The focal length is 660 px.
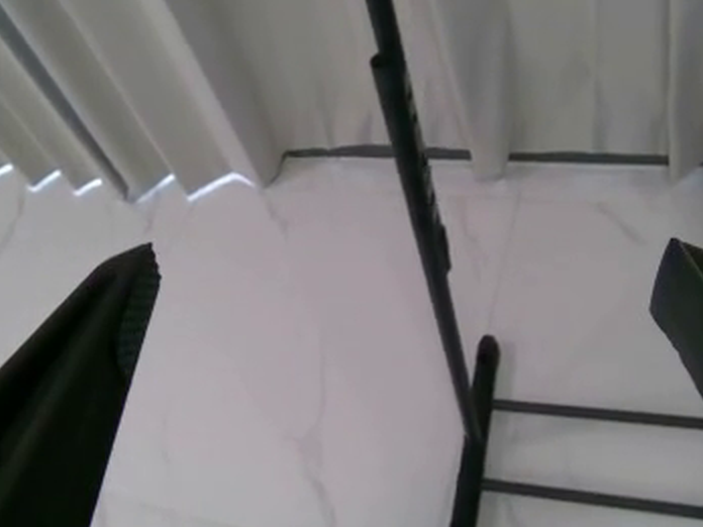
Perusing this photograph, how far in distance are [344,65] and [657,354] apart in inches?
34.77

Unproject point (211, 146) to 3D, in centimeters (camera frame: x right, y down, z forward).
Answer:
(-34.2, -28.6, 161.4)

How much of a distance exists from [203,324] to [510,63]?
840 mm

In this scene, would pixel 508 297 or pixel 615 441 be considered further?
pixel 508 297

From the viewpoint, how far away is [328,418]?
1185 mm

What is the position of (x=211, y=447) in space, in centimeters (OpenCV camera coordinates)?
(-26.0, 34.2, 120.8)

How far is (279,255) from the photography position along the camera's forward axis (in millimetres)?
1478

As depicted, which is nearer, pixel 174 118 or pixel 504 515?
pixel 504 515

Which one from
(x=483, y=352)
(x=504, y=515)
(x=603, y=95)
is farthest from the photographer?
(x=603, y=95)

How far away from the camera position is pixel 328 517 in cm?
106.8

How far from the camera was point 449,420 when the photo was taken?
1.124 m

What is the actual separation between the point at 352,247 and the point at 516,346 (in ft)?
1.416

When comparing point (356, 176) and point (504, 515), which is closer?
point (504, 515)

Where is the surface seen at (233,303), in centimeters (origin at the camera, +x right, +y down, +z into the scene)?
(-25.5, 8.8, 142.2)

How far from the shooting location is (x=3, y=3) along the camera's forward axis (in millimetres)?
1347

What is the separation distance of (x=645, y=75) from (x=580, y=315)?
49.1cm

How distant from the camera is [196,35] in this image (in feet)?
4.482

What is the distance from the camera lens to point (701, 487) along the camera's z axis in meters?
0.958

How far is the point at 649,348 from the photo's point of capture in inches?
44.30

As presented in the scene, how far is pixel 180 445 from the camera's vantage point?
4.026 ft

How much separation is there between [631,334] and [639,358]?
0.171 ft

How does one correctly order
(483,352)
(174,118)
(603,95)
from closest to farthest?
(483,352), (603,95), (174,118)

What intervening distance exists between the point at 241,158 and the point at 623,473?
1074 millimetres
